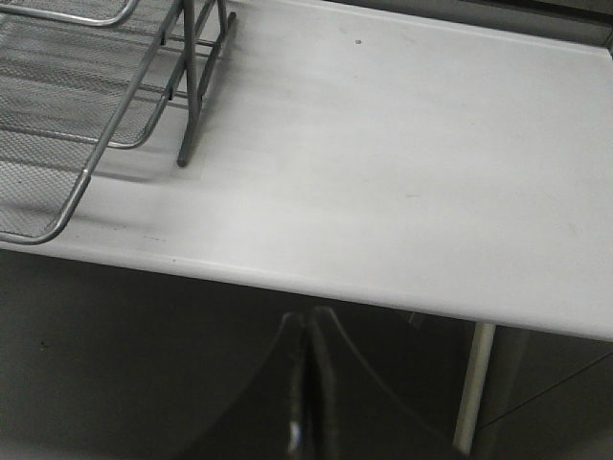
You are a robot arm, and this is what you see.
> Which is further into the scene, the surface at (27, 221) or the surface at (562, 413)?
The surface at (562, 413)
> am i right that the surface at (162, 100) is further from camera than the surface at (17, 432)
No
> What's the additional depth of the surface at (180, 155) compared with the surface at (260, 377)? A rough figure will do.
406 mm
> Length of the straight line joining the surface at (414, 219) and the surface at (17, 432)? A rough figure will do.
984 mm
